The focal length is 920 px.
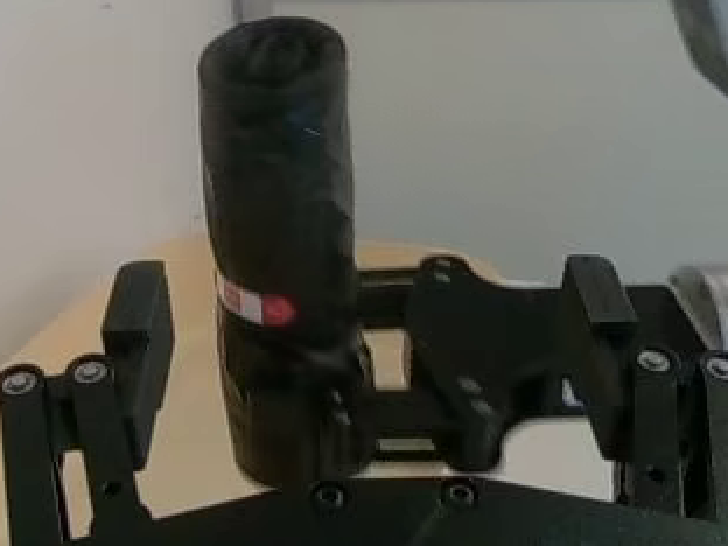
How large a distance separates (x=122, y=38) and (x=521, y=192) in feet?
1.31

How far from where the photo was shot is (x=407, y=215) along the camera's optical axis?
36.20 inches

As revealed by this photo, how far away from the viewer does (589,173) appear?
862mm

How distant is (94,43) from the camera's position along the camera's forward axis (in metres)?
0.66

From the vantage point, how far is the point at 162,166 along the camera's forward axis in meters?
0.79

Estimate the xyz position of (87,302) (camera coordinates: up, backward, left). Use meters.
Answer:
(-0.020, -0.636, 0.191)

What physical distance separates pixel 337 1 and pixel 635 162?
317 millimetres

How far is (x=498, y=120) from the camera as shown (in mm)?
863

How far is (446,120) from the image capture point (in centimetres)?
87.4

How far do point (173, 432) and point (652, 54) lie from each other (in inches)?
20.45

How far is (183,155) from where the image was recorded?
820 millimetres

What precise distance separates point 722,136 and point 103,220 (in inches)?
21.33

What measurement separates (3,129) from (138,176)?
0.587ft

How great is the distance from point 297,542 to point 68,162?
0.59 m

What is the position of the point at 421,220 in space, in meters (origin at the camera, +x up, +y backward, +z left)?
(0.053, -0.917, -0.057)

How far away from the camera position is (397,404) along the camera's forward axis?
289mm

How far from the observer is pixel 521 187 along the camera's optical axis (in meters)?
0.88

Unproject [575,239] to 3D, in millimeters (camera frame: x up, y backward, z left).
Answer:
(33, -889, -203)
